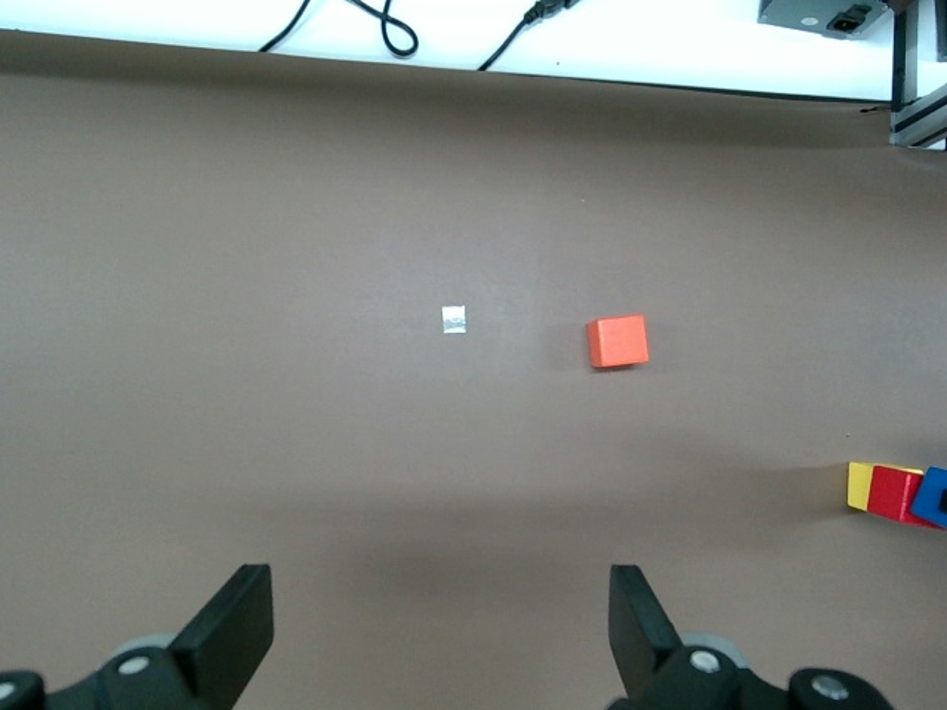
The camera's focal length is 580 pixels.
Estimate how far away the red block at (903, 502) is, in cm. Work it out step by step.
Physical size ≈ 5.1 cm
Opposite edges: (899, 522), (910, 472)
Size in pixels = √((910 − 899)² + (522 − 472)²) = 51 px
Distance = focal length × physical size ÷ size in pixels = 580 × 5.1 ÷ 51 = 58.0 cm
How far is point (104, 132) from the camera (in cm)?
61.9
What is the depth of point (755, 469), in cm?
64.0
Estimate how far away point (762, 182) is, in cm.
64.8
